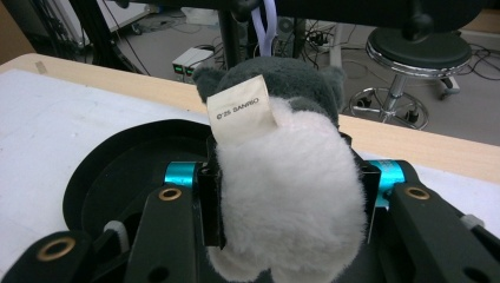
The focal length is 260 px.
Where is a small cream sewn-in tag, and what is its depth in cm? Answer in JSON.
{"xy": [239, 113], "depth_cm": 8.2}
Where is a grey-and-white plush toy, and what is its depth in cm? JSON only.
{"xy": [293, 203], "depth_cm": 6.9}
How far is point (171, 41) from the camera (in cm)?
202.4
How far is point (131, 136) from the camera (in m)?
0.29
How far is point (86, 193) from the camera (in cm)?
26.3
